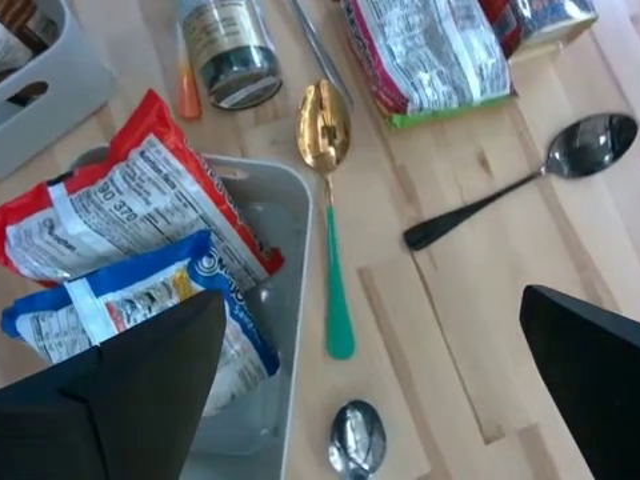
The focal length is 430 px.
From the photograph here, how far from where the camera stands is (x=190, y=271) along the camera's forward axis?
230mm

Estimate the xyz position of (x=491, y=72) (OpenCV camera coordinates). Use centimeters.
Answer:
(13.0, -12.6, 32.1)

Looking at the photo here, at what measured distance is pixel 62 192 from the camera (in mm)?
223

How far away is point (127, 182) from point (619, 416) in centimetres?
21.5

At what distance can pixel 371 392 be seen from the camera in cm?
31.4

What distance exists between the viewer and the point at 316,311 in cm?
31.9

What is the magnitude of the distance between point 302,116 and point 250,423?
0.217 m

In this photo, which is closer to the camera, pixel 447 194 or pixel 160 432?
pixel 160 432

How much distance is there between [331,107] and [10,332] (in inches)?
9.07

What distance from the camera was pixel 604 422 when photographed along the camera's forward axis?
81 mm

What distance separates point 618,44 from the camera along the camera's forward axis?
0.359 meters

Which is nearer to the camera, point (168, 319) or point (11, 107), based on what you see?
point (168, 319)

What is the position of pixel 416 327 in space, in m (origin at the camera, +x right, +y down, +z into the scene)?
(0.072, 0.065, 0.321)

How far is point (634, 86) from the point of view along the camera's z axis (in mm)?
355

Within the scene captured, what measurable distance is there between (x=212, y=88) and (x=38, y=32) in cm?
11.1

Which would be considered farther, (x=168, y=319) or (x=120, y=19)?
(x=120, y=19)

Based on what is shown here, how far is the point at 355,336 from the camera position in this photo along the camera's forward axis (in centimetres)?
31.8

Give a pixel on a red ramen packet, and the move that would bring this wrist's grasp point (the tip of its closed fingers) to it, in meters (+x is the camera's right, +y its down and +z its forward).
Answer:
[120, 200], offset (-0.115, -0.038, 0.112)
